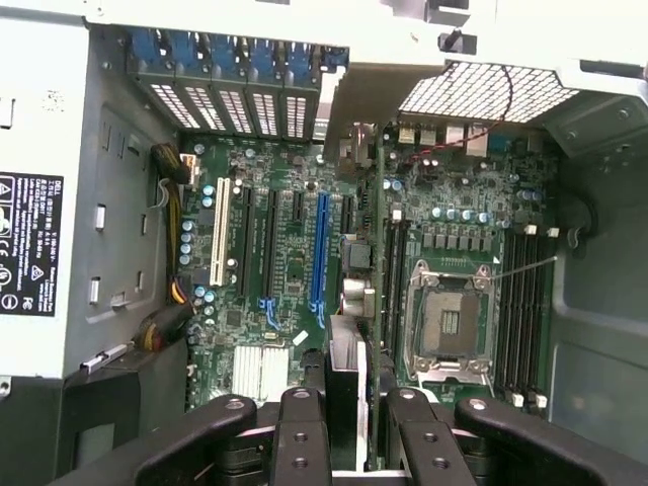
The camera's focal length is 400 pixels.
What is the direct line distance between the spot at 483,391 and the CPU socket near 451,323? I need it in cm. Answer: Straight line: 6.4 centimeters.
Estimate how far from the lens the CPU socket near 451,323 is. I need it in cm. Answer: Its depth is about 33.8 centimeters.
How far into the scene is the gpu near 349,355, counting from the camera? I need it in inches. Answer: Roughly 4.9 inches.
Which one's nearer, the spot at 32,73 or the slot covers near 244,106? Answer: the spot at 32,73
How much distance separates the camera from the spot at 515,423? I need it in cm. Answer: Around 9.3 centimeters.
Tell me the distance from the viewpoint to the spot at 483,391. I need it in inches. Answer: I'd say 13.2 inches.
